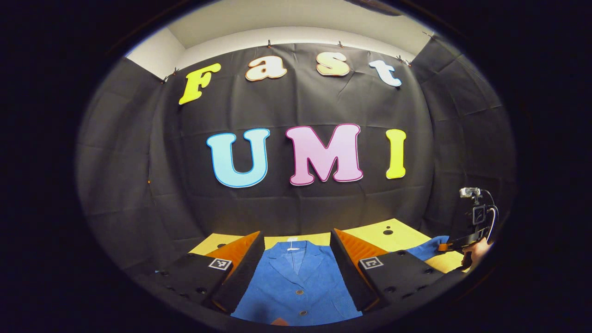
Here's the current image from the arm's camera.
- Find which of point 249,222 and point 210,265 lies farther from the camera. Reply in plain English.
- Point 249,222.
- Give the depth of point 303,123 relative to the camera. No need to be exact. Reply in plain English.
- The depth is 0.67 m.
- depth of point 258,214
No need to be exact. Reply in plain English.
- It's about 0.75 m away.
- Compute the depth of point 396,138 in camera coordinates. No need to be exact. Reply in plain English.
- Looks like 0.65 m.
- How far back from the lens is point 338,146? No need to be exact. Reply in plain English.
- 0.67 m or so.
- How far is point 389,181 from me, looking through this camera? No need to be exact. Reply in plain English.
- Its depth is about 0.69 m.
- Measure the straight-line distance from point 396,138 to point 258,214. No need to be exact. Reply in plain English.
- I'd say 0.89 m.
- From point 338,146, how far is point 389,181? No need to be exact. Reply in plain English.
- ~0.36 m
